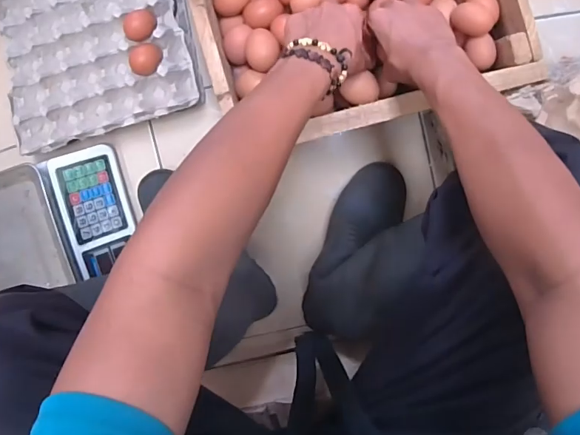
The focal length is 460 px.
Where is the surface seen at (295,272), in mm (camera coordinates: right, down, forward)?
(8, 89, 728)

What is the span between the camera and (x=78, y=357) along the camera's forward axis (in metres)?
0.208

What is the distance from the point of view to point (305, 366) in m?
0.528

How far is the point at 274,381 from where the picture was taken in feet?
1.968

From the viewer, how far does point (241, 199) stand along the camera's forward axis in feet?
0.952

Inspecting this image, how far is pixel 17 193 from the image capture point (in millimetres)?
571

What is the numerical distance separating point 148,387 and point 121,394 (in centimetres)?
1.4

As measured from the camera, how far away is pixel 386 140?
66.1cm

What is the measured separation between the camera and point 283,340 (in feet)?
2.276

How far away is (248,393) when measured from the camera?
1.889 feet

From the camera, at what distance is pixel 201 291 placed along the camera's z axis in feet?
0.855

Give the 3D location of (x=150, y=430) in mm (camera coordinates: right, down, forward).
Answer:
(-66, 102, 191)

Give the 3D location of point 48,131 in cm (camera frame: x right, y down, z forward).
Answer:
(-36.2, -11.7, 60.3)
